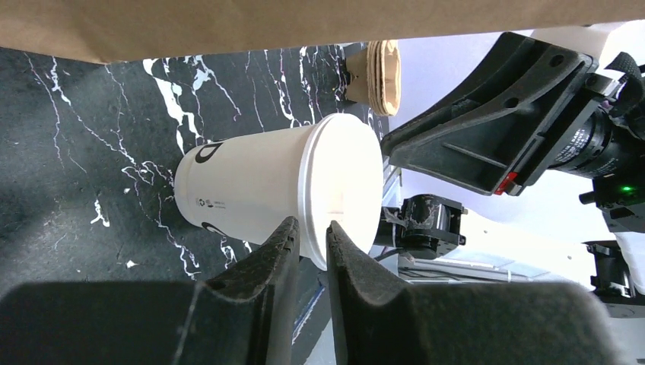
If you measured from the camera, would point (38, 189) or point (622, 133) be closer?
The closer one is point (38, 189).
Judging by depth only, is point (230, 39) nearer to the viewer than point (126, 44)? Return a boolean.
True
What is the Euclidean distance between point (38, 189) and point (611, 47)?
Best guess: 0.314m.
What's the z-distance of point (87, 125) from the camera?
Somewhere near 0.166m.
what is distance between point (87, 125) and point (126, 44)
Close to 0.052m.
